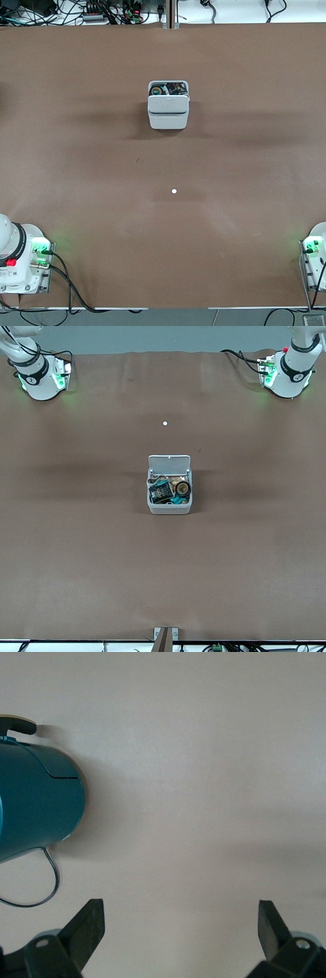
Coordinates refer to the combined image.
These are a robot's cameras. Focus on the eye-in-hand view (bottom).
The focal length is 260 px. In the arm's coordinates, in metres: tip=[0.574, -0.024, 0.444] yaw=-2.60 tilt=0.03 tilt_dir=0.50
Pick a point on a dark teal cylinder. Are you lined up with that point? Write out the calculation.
Dark teal cylinder: at (25, 804)
Going straight down, the gripper lands at: (200, 827)
Gap right in the picture ≈ -0.269 m
Gap up in the picture ≈ 0.066 m
Picture right, in the arm's axes = (cos(yaw), sin(yaw)) = (cos(-2.60), sin(-2.60)) = (-0.857, -0.516)
Picture up, in the arm's axes = (-sin(yaw), cos(yaw)) = (0.516, -0.857)
Move = gap right × picture right + gap up × picture up = -0.269 × (-0.857, -0.516) + 0.066 × (0.516, -0.857) = (0.265, 0.082) m
Target = tip + move = (0.574, -0.024) + (0.265, 0.082) = (0.839, 0.058) m
Length of the move = √(0.265² + 0.082²) = 0.277 m
Lined up (within 0.02 m)? 0.277 ≥ 0.02, so no
